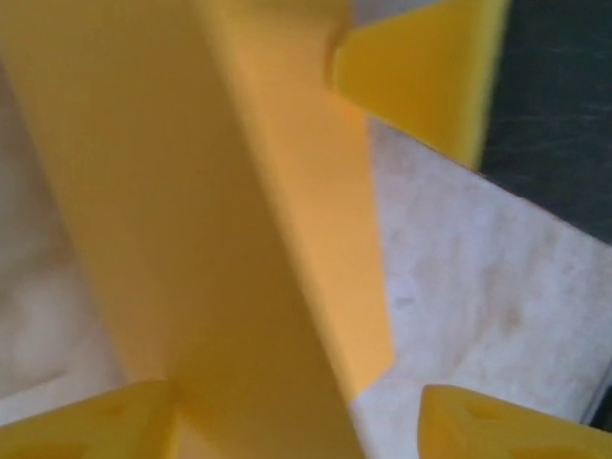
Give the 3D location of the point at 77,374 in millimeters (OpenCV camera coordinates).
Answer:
(-52, 33, 124)

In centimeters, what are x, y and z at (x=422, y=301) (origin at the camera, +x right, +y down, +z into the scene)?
(4.9, 3.0, 23.6)

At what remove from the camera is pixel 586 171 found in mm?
93

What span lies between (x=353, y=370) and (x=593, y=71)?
141 millimetres

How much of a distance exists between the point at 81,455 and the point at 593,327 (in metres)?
0.453

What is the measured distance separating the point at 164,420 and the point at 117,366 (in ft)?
0.167

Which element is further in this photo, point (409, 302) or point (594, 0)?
point (409, 302)

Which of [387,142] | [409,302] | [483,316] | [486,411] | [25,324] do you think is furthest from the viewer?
[483,316]

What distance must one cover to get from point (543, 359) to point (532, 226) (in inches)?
3.76

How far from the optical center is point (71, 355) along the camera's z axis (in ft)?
0.402

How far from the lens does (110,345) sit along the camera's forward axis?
0.425 feet

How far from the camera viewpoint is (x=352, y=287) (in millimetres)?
197

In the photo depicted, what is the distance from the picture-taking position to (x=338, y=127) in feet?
0.590

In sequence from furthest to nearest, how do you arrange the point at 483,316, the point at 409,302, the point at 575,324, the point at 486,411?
the point at 575,324 → the point at 483,316 → the point at 409,302 → the point at 486,411

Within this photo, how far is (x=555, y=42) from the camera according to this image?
0.089 metres

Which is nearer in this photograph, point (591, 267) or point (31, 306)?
point (31, 306)

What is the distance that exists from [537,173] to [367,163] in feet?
0.337

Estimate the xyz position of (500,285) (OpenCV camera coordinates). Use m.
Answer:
(0.104, 0.030, 0.295)

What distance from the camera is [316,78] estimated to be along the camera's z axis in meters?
0.168

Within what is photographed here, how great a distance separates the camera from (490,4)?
9.0 cm

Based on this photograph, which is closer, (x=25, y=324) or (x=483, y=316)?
(x=25, y=324)

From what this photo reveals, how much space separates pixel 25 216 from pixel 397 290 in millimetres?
147

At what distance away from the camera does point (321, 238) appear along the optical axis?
181 millimetres
